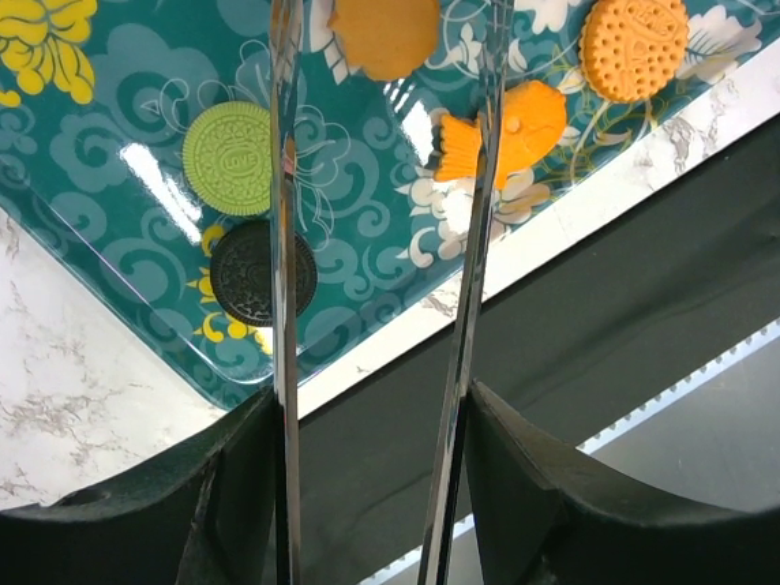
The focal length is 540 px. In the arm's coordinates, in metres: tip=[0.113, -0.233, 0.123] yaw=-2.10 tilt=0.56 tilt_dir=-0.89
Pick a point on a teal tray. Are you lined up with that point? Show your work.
Teal tray: at (66, 101)
Where the gripper would land: (321, 288)
Offset right in the picture: about -0.094 m
Offset up in the picture: about 0.082 m
Picture right, in the arm's axes = (cos(yaw), sin(yaw)) = (cos(-2.10), sin(-2.10)) = (-0.505, -0.863)
Picture up, in the arm's axes = (-sin(yaw), cos(yaw)) = (0.863, -0.505)
Move = offset right * picture right + offset up * picture up = -0.094 * (-0.505, -0.863) + 0.082 * (0.863, -0.505) = (0.118, 0.040) m
Goal = tip + move = (0.113, -0.233) + (0.118, 0.040) = (0.231, -0.193) m
Distance to move = sqrt(0.118^2 + 0.040^2) = 0.125 m
Lined up (within 0.02 m)? 0.125 >= 0.02, so no
